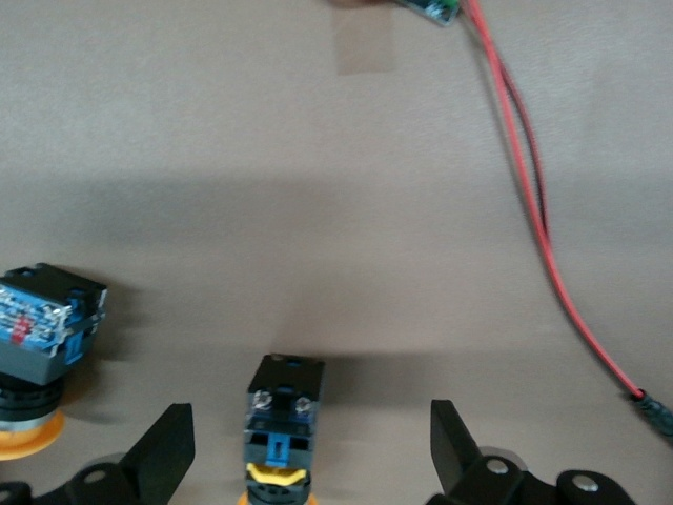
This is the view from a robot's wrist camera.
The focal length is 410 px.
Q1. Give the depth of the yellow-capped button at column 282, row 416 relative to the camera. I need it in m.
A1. 0.164 metres

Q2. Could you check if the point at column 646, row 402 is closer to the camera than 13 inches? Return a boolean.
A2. true

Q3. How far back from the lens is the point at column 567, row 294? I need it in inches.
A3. 7.1 inches

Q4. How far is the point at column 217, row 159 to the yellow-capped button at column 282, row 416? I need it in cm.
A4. 11.0 centimetres

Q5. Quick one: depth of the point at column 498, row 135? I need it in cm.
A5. 16.6 centimetres

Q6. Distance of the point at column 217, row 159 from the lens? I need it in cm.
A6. 17.2 centimetres

